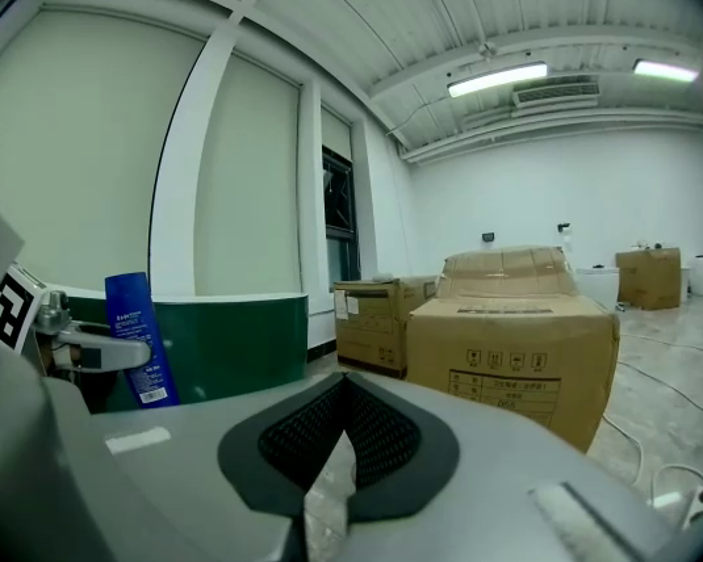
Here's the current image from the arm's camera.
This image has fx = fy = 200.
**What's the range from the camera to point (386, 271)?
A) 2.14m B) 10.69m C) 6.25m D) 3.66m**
A

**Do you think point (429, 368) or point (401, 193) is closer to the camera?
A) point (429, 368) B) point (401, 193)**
A

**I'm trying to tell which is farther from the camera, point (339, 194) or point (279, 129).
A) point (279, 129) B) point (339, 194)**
B

